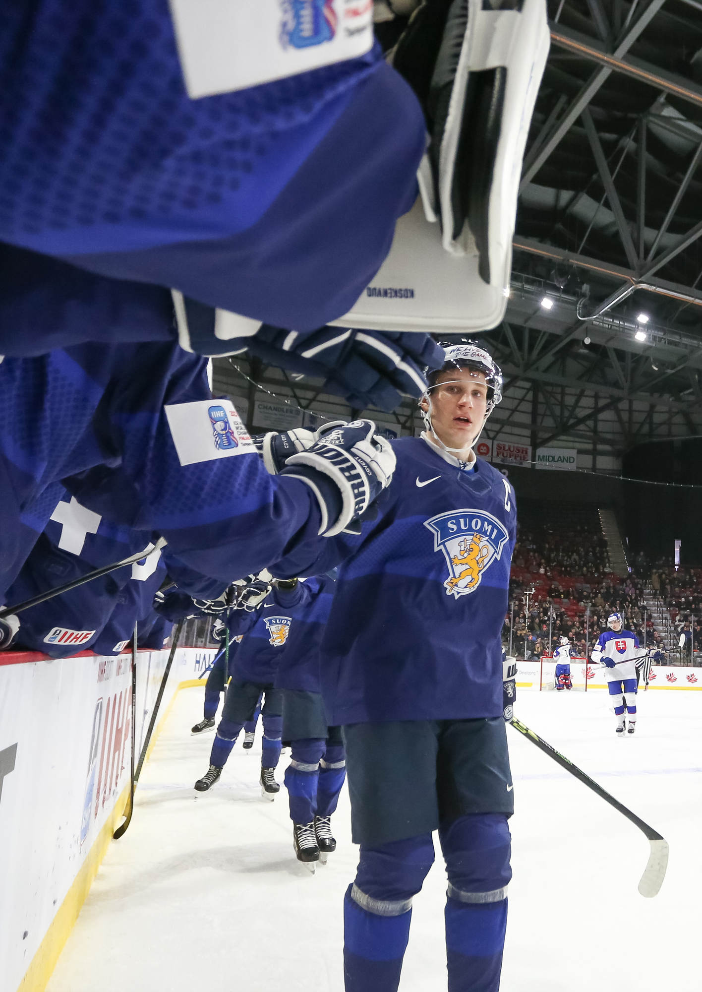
- Estimate the camera's range to the hockey stick at [134, 733]. Answer in metres. Digits only.
= 4.27
